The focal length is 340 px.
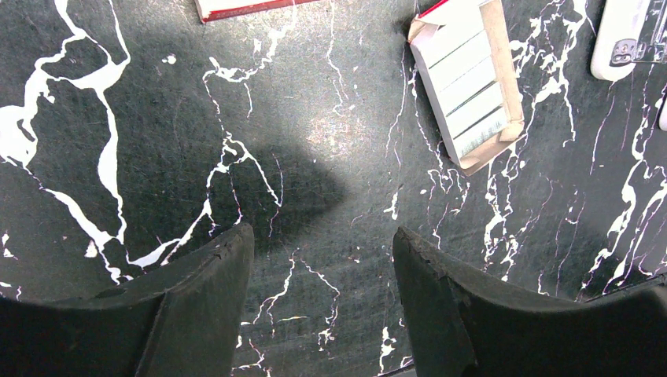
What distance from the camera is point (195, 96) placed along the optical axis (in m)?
0.130

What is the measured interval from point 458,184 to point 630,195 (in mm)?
180

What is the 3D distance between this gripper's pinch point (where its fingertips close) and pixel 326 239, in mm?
29

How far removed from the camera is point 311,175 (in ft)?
0.525

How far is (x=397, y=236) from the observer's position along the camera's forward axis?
136mm

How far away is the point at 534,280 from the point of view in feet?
0.862

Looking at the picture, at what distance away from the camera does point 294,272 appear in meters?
0.178

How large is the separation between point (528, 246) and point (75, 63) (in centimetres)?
27.5

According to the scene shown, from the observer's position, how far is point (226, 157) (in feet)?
0.469

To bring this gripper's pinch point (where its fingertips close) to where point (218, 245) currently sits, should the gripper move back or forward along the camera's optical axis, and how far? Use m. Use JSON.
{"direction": "back", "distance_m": 0.035}

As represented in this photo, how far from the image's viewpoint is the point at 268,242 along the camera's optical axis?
0.166m

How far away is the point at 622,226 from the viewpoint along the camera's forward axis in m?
0.279

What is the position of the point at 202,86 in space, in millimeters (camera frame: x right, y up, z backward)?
(-48, 40, -129)

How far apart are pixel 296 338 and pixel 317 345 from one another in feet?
0.056

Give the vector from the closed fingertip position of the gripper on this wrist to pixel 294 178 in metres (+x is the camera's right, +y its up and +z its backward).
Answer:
(-0.013, 0.024, -0.008)

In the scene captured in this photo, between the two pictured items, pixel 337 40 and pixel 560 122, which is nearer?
pixel 337 40

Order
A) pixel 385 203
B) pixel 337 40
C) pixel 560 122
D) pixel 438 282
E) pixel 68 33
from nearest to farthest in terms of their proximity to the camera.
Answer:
pixel 438 282
pixel 68 33
pixel 337 40
pixel 385 203
pixel 560 122

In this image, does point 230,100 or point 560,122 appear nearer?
point 230,100

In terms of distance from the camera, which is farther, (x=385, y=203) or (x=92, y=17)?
(x=385, y=203)

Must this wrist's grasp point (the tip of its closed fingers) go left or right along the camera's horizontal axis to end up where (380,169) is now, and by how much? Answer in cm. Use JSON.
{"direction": "right", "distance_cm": 2.9}

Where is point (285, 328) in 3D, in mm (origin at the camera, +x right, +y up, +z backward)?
(-23, -77, -190)

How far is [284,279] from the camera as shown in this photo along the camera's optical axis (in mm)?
177

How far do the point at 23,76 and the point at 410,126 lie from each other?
152 mm

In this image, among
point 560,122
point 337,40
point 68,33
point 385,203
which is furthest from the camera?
point 560,122

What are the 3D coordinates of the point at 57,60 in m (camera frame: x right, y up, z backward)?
(-0.089, 0.044, -0.111)

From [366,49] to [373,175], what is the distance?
60mm

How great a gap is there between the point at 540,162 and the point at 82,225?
24.8cm
